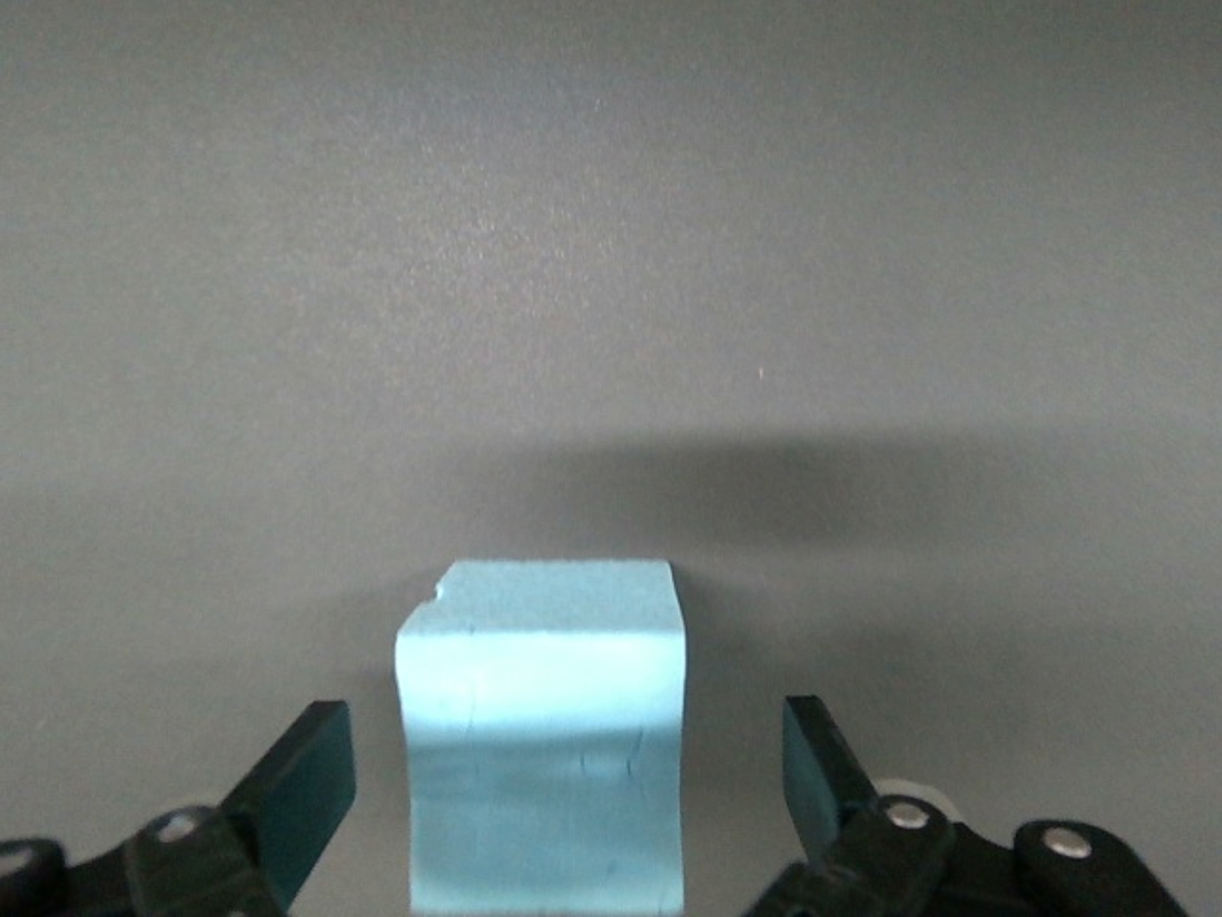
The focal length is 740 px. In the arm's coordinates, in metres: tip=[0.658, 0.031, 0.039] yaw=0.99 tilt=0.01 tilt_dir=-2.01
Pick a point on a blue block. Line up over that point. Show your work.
Blue block: pixel (543, 736)
Going straight down, the gripper lands at: (570, 746)
Error right in the picture ≈ -0.003 m
Error up in the picture ≈ 0.012 m
Picture right, in the arm's axes = (cos(yaw), sin(yaw)) = (cos(0.99), sin(0.99)) = (0.549, 0.836)
Picture up, in the arm's axes = (-sin(yaw), cos(yaw)) = (-0.836, 0.549)
Move = error right · picture right + error up · picture up = -0.003 · (0.549, 0.836) + 0.012 · (-0.836, 0.549) = (-0.012, 0.004) m
Goal = tip + move = (0.658, 0.031) + (-0.012, 0.004) = (0.646, 0.035) m
Distance to move = √((-0.012)² + 0.004²) = 0.013 m
Lined up before moving (within 0.02 m)? 0.013 < 0.02, so yes
